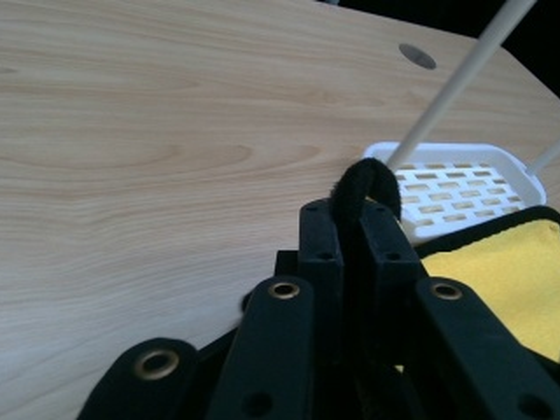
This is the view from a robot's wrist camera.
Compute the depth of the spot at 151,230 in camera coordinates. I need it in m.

It's about 0.179 metres away.

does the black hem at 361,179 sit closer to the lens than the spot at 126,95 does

yes

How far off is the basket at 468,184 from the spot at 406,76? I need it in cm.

16.6 centimetres

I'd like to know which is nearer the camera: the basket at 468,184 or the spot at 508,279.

The spot at 508,279 sits closer.

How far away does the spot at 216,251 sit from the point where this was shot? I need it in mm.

Estimated at 183 millimetres.

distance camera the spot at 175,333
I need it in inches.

Around 6.0 inches.

